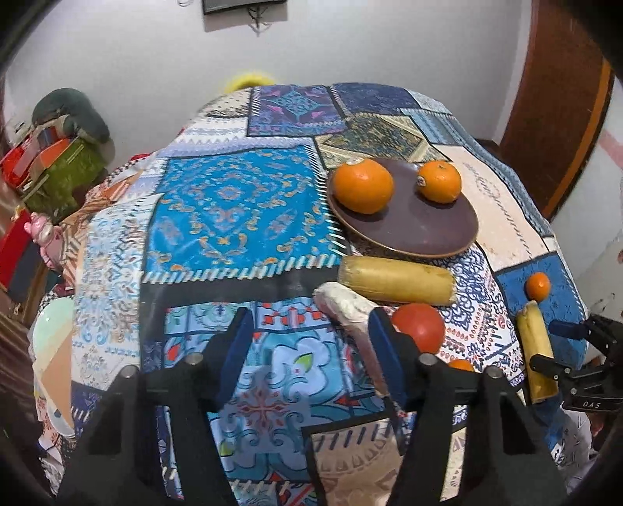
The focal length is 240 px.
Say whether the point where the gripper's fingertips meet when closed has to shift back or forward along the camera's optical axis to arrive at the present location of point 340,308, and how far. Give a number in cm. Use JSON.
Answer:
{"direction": "forward", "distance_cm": 3.7}

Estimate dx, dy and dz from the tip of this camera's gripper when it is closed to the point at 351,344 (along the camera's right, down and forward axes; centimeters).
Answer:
(3.2, 4.2, 5.4)

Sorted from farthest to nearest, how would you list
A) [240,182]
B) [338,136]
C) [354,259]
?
[338,136], [240,182], [354,259]

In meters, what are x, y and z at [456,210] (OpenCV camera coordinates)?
(0.189, -0.054, 0.271)

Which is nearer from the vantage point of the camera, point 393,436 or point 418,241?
point 393,436

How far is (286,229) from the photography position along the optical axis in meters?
0.25

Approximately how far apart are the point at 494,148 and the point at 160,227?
2480mm

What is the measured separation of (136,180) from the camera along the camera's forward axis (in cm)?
30.9

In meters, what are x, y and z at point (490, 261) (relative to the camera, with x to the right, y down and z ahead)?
(0.216, 0.013, 0.233)

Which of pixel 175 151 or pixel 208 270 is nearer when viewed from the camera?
pixel 208 270

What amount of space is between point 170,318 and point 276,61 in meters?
1.28

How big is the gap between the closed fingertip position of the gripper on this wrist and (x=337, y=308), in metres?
0.05

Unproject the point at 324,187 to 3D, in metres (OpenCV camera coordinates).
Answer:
(0.015, -0.083, 0.304)

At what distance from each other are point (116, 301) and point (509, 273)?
45.5 cm

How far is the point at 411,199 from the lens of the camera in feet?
0.95

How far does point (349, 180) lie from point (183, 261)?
19.1 centimetres

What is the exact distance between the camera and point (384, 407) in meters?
0.15

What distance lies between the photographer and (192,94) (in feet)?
3.10

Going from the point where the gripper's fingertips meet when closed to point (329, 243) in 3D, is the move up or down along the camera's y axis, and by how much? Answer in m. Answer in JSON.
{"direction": "up", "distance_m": 0.042}

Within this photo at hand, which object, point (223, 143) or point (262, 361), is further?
point (223, 143)

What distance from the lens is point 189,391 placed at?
5.7 centimetres

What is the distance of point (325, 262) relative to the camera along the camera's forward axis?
230 millimetres

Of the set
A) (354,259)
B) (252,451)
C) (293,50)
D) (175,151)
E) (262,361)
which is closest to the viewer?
(252,451)

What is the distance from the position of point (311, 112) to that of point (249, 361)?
0.50 m

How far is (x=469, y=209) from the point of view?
260 mm

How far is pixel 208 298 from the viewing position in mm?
206

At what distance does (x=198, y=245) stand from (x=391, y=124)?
0.43m
